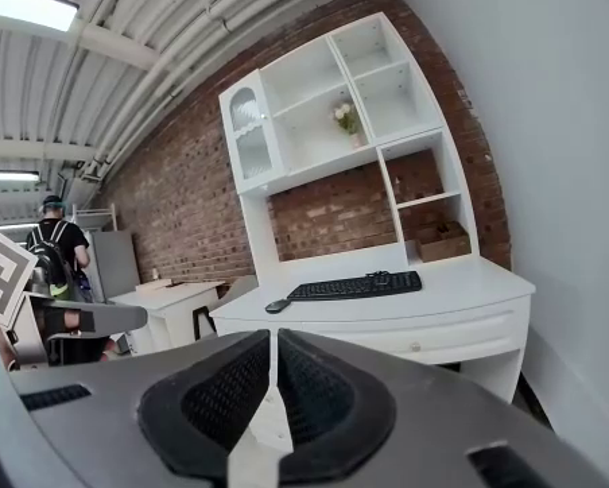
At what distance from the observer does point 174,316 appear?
43.58 inches

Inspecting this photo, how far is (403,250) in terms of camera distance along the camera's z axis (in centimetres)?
79.9

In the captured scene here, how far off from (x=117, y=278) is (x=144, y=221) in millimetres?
782

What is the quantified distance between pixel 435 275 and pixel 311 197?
0.799m

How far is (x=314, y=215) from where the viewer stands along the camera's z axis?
1.229 m

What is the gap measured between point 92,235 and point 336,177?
8.707 feet

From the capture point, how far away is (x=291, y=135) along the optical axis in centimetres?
107.7

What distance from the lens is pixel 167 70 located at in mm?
1181

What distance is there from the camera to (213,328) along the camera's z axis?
1341 mm

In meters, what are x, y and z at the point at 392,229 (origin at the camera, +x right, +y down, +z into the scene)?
(0.479, -0.072, 1.086)

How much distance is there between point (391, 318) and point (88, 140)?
3.814m

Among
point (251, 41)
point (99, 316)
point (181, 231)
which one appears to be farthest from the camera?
point (181, 231)

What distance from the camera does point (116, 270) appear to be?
182.1 centimetres

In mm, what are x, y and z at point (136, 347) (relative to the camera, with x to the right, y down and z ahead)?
(-1551, 1031, 1446)

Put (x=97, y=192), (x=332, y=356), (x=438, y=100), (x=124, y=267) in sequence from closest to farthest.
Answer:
(x=332, y=356)
(x=438, y=100)
(x=124, y=267)
(x=97, y=192)

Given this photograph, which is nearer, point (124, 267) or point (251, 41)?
point (251, 41)

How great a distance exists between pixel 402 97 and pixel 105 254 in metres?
3.092

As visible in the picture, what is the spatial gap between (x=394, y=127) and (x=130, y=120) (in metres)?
2.512

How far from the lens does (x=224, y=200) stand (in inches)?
57.92

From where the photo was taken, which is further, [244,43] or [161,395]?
[244,43]

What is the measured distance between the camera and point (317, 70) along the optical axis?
3.186 ft

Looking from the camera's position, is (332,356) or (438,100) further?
(438,100)

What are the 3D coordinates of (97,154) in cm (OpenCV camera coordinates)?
(-258.3, -112.7, 164.1)
